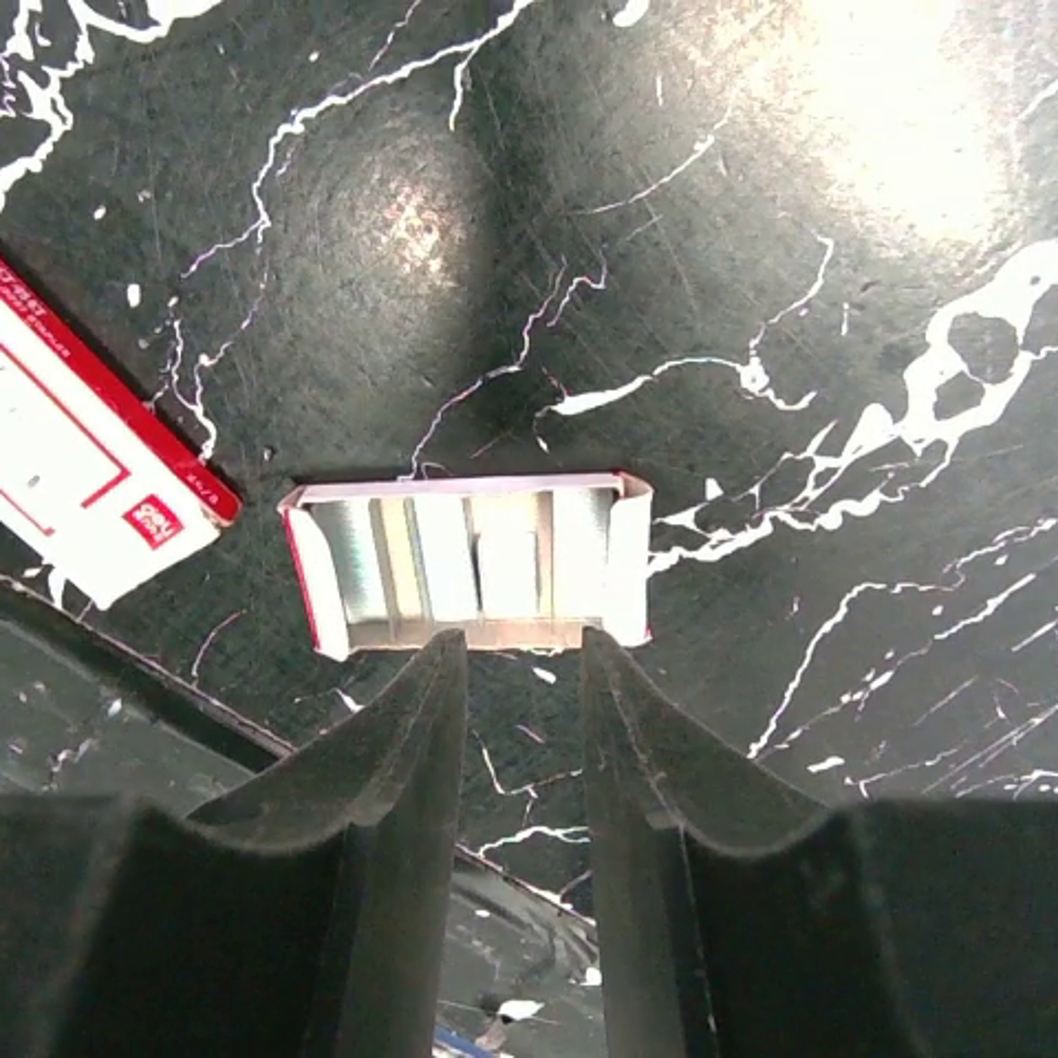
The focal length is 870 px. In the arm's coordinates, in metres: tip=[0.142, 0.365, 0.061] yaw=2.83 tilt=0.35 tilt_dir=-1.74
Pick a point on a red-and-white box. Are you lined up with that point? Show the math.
Red-and-white box: at (34, 430)
Where the gripper would land: (534, 529)
Gap right in the image: about -0.098 m
Gap up in the image: about 0.026 m
Image right, in the arm's axes = (cos(yaw), sin(yaw)) = (cos(2.83), sin(2.83)) = (-0.952, 0.307)
Image up, in the arm's axes = (-sin(yaw), cos(yaw)) = (-0.307, -0.952)
Move = gap right * image right + gap up * image up = -0.098 * (-0.952, 0.307) + 0.026 * (-0.307, -0.952) = (0.085, -0.055) m
New position = tip + move = (0.142, 0.365) + (0.085, -0.055) = (0.227, 0.310) m
Length of the move = sqrt(0.085^2 + (-0.055)^2) = 0.101 m
Lined up (within 0.02 m)? 0.101 >= 0.02, so no
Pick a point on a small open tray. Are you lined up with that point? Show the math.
Small open tray: at (631, 563)
Where the gripper would land: (534, 529)
Gap right in the image: about 0.021 m
Gap up in the image: about -0.003 m
Image right, in the arm's axes = (cos(yaw), sin(yaw)) = (cos(2.83), sin(2.83)) = (-0.952, 0.307)
Image up, in the arm's axes = (-sin(yaw), cos(yaw)) = (-0.307, -0.952)
Move = gap right * image right + gap up * image up = 0.021 * (-0.952, 0.307) + (-0.003) * (-0.307, -0.952) = (-0.019, 0.009) m
New position = tip + move = (0.142, 0.365) + (-0.019, 0.009) = (0.123, 0.374) m
Length of the move = sqrt((-0.019)^2 + 0.009^2) = 0.021 m
Lined up (within 0.02 m)? 0.021 >= 0.02, so no
